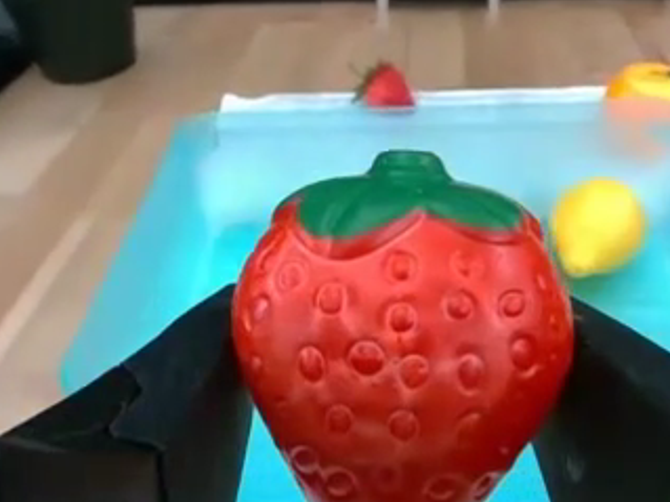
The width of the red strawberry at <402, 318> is 3.7 cm.
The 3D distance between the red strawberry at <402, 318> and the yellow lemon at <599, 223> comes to 26.8 cm.
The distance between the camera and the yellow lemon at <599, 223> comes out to 30.9 cm.
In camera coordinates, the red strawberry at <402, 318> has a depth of 6.9 cm.
